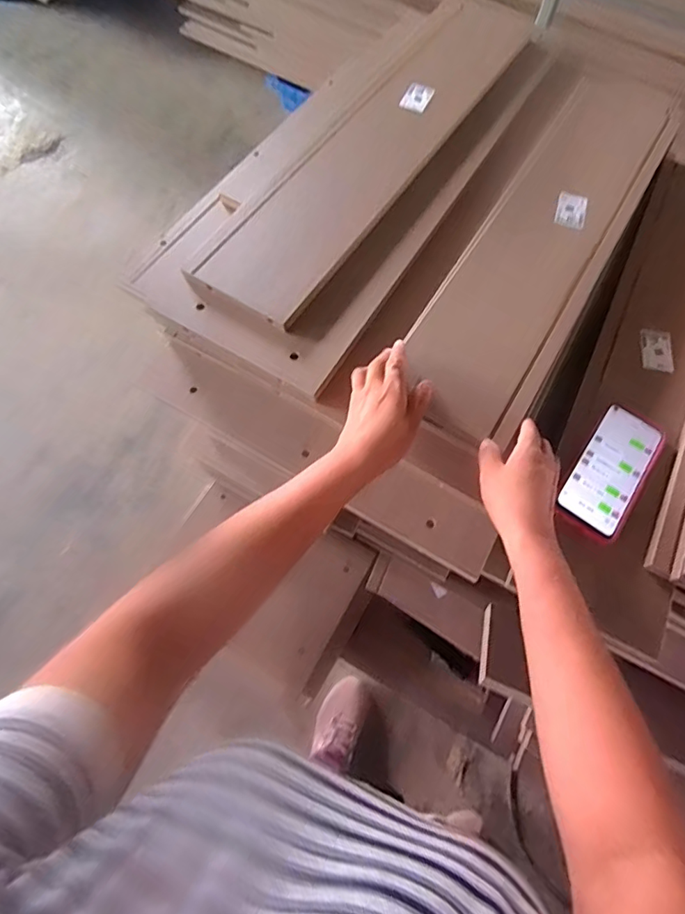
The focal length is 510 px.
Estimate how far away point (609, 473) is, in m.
0.593
